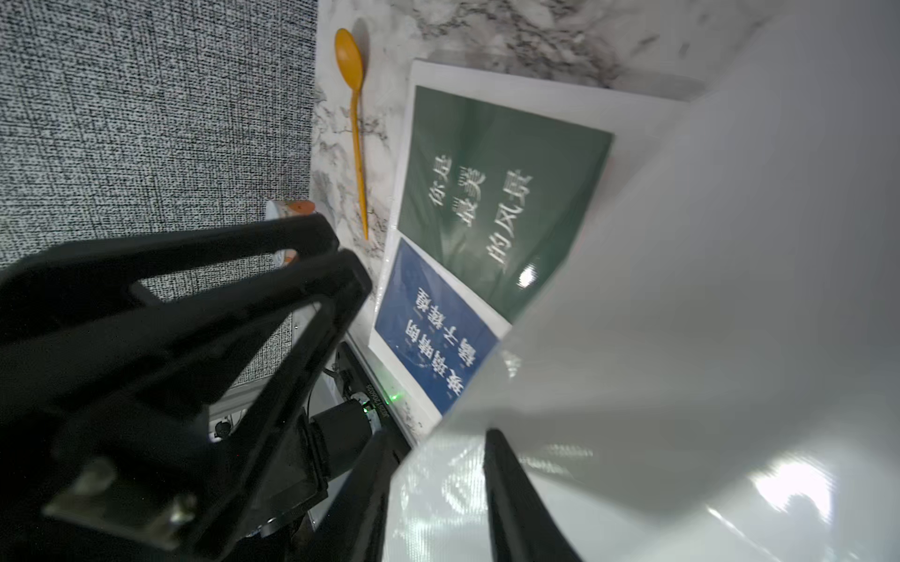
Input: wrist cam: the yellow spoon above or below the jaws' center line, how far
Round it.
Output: Up: 0.13 m.
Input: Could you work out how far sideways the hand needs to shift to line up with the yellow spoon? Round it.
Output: Left: 0.09 m.
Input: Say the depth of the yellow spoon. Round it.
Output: 0.28 m.
